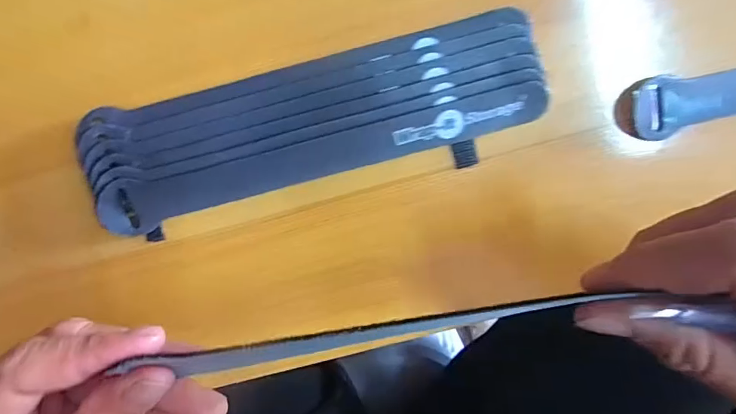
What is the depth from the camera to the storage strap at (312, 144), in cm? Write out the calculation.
Edge pixels: (86, 181), (545, 85)
Actual size parallel to the image plane ≈ 20.6 cm
Apparent size = sqrt((545 - 86)^2 + (181 - 85)^2) = 469 px
Focal length ≈ 450 px
Distance = focal length * actual size / apparent size = 450 * 20.6 / 469 = 19.8 cm
